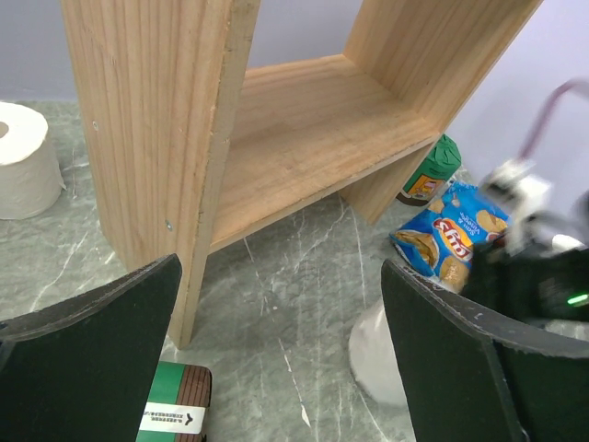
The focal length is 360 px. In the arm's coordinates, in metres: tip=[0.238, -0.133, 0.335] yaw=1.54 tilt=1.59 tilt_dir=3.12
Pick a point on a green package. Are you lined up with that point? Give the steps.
Green package: at (175, 406)
Where the gripper would land if it went straight down: (209, 403)
Gap right in the picture ≈ -0.028 m
Gap up in the picture ≈ -0.007 m
Picture right, in the arm's axes = (cos(yaw), sin(yaw)) = (cos(1.54), sin(1.54)) = (0.031, 1.000)
Picture up, in the arm's axes = (-sin(yaw), cos(yaw)) = (-1.000, 0.031)
Move = gap right × picture right + gap up × picture up = -0.028 × (0.031, 1.000) + (-0.007) × (-1.000, 0.031) = (0.006, -0.028) m
Goal = tip + move = (0.238, -0.133) + (0.006, -0.028) = (0.244, -0.161) m
Length of the move = √(0.006² + (-0.028)²) = 0.029 m
Lined up (within 0.02 m)? 0.029 ≥ 0.02, so no
